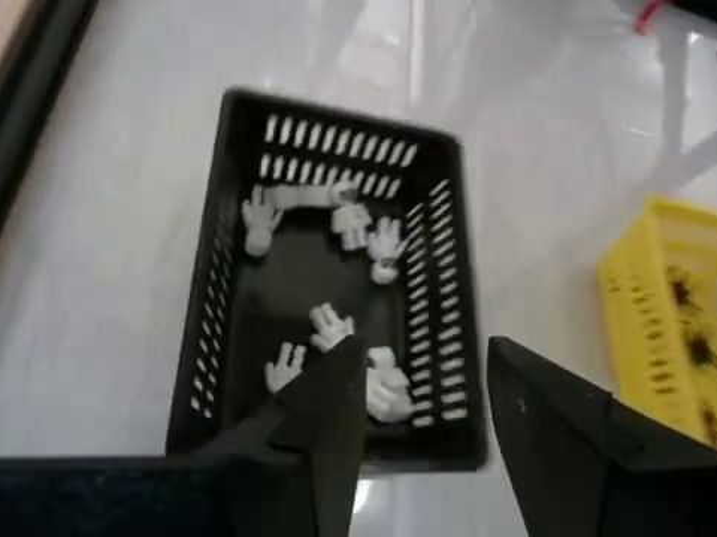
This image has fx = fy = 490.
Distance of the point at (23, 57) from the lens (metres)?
0.247 metres
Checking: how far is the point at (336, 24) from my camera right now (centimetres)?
32.9 centimetres
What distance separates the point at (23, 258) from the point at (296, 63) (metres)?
0.185 metres
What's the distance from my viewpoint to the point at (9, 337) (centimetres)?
20.3 centimetres
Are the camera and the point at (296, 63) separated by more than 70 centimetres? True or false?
false
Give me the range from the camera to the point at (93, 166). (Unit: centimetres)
24.2 centimetres
